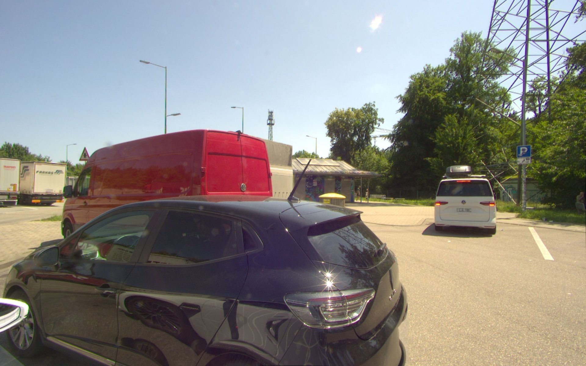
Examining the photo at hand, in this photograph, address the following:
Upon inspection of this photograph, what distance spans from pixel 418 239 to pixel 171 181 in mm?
7277

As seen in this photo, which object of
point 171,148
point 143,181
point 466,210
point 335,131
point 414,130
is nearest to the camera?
point 171,148

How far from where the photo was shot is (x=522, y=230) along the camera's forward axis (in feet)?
36.8

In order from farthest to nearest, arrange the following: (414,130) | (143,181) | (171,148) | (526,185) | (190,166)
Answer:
(414,130) > (526,185) > (143,181) > (171,148) > (190,166)

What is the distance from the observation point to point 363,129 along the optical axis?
6205 centimetres

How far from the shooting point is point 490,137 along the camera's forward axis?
158ft

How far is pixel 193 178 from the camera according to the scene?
4.95 m

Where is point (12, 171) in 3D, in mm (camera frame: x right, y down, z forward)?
(-23527, -1390, 25148)

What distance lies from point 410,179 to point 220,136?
54.2 metres

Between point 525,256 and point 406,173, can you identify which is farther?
point 406,173

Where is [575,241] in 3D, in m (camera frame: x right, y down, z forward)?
(8.33, 1.50, 8.84)

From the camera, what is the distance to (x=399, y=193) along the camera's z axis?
187 feet

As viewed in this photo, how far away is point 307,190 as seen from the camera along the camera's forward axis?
2943 centimetres

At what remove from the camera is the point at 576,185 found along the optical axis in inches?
961

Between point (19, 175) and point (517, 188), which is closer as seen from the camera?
point (19, 175)

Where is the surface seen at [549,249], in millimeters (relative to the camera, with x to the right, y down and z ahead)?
(6576, 1494, 7687)

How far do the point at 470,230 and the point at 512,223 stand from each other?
11.7 ft

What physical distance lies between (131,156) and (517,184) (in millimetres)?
42391

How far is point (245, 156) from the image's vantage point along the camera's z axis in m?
5.64

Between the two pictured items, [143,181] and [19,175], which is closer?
[143,181]

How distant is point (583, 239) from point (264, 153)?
10134 mm

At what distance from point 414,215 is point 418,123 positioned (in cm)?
3720

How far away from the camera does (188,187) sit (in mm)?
5031
